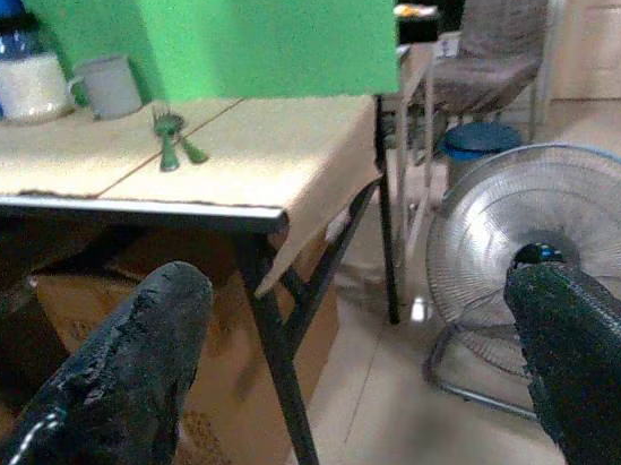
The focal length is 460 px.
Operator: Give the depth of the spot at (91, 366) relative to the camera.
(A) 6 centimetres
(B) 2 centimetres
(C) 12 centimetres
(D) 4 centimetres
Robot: A
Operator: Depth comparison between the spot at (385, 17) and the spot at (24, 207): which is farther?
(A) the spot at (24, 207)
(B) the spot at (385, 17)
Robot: B
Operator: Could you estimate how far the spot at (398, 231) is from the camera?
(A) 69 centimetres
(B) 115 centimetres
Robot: B
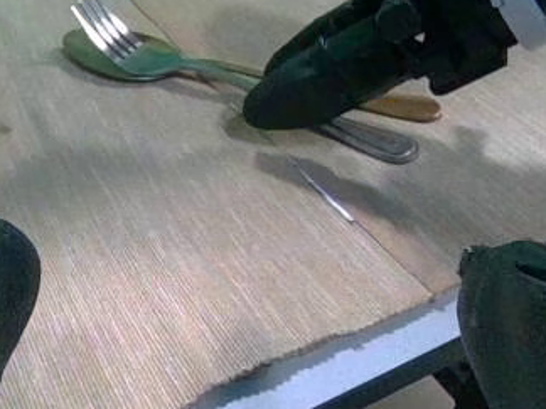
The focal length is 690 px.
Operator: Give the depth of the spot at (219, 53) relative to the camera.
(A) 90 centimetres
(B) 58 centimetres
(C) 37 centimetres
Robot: C
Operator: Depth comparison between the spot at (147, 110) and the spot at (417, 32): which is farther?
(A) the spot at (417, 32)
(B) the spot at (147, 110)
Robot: B
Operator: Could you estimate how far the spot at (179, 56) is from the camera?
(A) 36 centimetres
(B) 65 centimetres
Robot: A
